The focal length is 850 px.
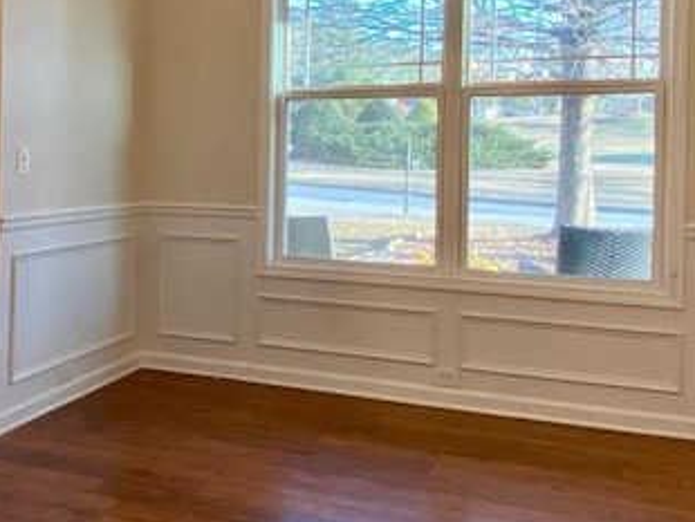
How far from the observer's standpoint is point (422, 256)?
13.9 feet

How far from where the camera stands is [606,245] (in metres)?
4.02

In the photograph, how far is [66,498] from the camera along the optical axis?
289 centimetres

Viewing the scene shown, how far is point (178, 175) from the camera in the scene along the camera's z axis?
448 cm

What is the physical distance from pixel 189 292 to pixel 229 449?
1.26 metres

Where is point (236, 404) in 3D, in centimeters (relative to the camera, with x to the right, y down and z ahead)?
(-53, 68, 409)

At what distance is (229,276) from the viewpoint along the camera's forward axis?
4.46 meters

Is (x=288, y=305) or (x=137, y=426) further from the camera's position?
(x=288, y=305)

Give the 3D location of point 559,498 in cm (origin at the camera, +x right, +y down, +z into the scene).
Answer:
(72, 81, 323)

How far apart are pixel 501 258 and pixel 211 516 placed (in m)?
1.93

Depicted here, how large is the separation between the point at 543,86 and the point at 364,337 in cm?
146

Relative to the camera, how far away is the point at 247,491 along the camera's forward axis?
121 inches

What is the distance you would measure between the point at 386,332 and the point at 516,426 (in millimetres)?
717

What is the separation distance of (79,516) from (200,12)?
265 centimetres

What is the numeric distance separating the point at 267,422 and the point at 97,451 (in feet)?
2.65

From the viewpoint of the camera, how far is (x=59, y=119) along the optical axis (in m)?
3.73

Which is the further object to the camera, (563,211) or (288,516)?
(563,211)

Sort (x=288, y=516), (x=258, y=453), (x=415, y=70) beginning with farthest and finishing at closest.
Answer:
1. (x=415, y=70)
2. (x=258, y=453)
3. (x=288, y=516)

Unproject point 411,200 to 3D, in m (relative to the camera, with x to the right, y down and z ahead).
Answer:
(0.30, -0.30, 4.22)

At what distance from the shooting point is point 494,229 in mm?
4138

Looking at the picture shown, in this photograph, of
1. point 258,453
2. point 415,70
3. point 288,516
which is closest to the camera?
point 288,516

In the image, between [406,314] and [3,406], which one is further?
[406,314]

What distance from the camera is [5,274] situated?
3.46 meters
